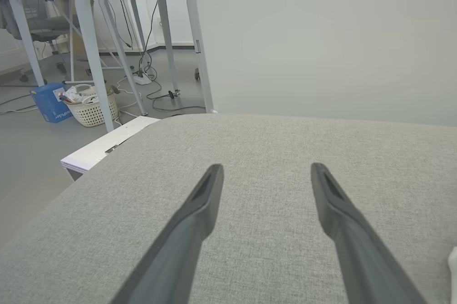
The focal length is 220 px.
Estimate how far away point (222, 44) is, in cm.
60.1
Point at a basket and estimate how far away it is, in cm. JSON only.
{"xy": [87, 114], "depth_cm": 116.5}
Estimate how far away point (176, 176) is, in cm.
28.4
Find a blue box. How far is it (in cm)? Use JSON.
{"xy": [55, 111], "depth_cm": 125.5}
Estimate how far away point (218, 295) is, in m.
0.169
